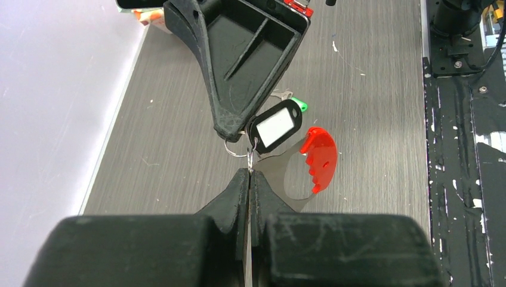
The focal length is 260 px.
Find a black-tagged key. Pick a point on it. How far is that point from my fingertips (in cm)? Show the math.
Where the fingertips would meet: at (248, 176), depth ≈ 14.9 cm
Black-tagged key: at (274, 125), depth ≈ 15.6 cm
Forward = object depth - fingertip depth = 15.6 - 14.9 = 0.7 cm
Right of the fingertips ≈ 1.6 cm
Down from the fingertips ≈ -2.9 cm
Distance = √(forward² + right² + down²) = √(0.7² + 1.6² + (-2.9)²) = 3.4 cm
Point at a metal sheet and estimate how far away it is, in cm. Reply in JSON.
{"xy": [69, 40], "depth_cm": 60.4}
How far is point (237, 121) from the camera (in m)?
0.145
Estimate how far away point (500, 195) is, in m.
0.344
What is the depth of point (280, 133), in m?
0.157
